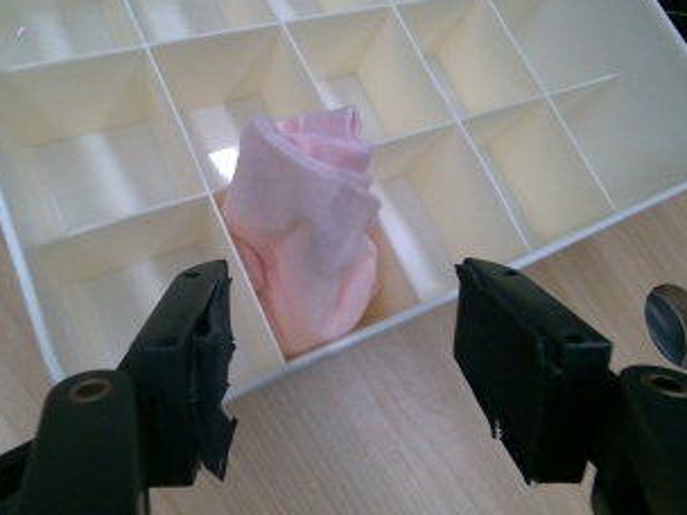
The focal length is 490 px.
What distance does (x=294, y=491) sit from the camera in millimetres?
194

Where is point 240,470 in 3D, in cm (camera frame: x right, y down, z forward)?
(-4.1, 8.4, 18.9)

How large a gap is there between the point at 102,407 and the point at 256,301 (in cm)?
10.1

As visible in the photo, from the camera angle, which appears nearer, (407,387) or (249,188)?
(249,188)

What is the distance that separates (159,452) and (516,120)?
0.780 feet

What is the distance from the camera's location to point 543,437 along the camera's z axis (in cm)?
7.4

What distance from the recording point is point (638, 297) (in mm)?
291

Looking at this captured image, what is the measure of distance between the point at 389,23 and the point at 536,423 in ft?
0.676

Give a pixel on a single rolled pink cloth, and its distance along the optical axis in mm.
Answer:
(308, 233), 159 mm

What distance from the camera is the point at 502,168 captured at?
276 millimetres

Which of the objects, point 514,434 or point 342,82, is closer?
point 514,434

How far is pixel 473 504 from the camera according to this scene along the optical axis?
0.715ft

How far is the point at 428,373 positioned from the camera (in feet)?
0.755

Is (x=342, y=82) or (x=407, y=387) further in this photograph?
(x=342, y=82)

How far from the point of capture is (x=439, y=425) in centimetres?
22.4

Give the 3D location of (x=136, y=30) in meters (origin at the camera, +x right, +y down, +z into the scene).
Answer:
(-0.077, -0.085, 0.177)

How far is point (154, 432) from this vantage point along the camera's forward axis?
6.9 cm

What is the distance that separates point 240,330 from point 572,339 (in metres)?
0.126
